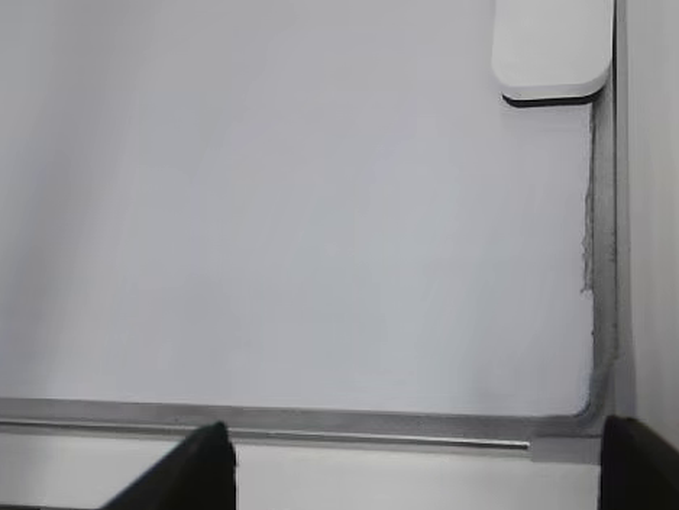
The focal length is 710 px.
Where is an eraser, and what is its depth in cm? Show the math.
Location: (549, 49)
Endpoints: (492, 52), (613, 52)
Span in the image = 613 - 492 = 121 px
Real span ≈ 6.2 cm
Depth = focal length · real span / span in the image = 710 · 6.2 / 121 = 36.4 cm
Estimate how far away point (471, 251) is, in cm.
36.9
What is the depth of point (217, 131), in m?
0.43
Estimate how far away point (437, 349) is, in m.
0.36
